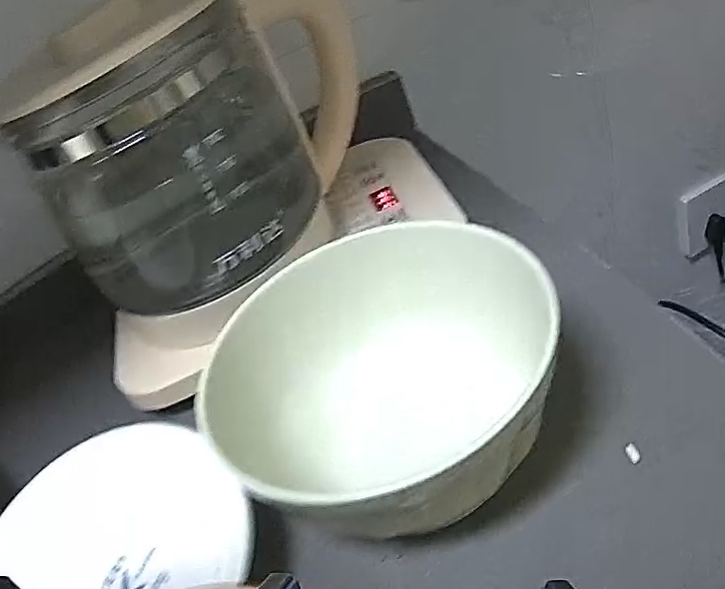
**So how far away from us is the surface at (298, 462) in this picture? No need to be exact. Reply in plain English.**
It's 32 cm away.

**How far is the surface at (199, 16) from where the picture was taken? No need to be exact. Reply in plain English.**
The depth is 32 cm.

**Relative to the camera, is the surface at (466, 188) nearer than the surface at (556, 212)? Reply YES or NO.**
YES

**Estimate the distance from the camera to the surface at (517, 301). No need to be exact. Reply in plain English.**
Approximately 30 cm.

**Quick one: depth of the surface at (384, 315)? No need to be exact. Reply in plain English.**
Around 35 cm.

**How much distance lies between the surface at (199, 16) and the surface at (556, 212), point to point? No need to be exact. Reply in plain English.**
I'd say 46 cm.

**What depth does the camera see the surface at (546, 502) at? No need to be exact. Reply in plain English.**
Somewhere near 29 cm.

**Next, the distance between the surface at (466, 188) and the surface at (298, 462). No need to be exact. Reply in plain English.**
My estimate is 23 cm.

